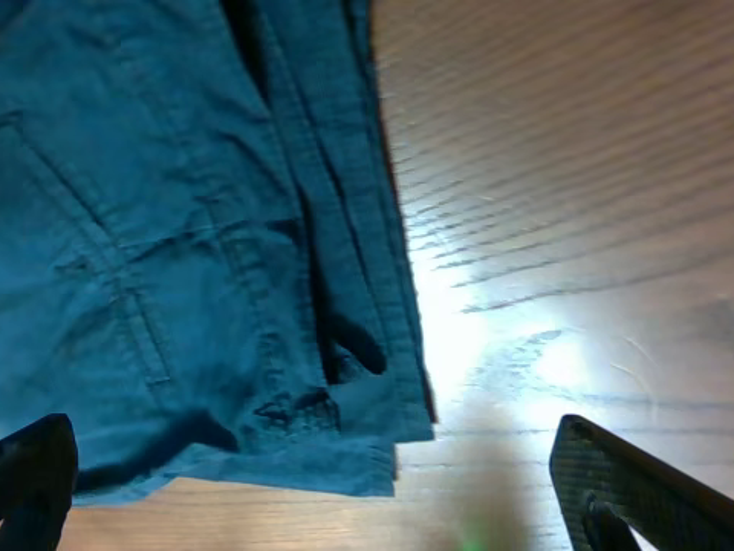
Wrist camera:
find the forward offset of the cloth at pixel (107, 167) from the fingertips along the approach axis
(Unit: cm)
around 12.6 centimetres
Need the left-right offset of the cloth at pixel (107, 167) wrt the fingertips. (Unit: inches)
left 3.3 inches
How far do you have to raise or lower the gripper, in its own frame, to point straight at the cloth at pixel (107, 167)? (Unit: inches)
up 1.1 inches
